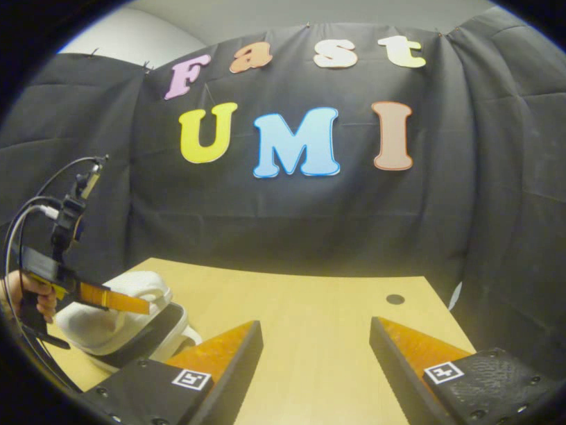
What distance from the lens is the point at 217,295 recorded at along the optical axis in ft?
1.93

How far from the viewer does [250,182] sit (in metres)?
0.81

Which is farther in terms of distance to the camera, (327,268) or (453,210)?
(327,268)

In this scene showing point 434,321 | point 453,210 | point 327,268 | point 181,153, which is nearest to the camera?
point 434,321

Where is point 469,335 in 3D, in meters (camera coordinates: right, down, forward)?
(0.621, 0.469, 0.421)

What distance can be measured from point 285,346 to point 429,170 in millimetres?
728

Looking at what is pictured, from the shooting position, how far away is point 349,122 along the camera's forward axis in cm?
67.5

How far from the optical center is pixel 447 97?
0.52 m

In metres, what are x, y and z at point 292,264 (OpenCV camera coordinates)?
(0.033, 0.220, 0.805)

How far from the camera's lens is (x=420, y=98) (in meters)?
0.58

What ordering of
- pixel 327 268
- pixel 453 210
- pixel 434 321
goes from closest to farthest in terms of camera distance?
pixel 434 321 < pixel 453 210 < pixel 327 268

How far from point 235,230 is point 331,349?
619mm

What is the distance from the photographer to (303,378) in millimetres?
287

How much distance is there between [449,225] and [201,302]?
0.84 meters

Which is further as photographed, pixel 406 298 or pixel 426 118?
pixel 426 118

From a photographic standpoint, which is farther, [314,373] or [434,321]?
[434,321]

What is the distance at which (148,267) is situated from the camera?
775mm

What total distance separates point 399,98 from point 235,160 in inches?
26.27

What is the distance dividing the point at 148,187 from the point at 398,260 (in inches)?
47.09

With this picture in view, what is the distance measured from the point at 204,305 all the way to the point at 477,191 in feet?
3.09

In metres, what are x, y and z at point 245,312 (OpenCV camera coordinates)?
(-0.104, 0.287, 0.508)

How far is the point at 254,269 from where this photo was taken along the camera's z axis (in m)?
0.86

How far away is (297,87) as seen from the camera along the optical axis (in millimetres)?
715
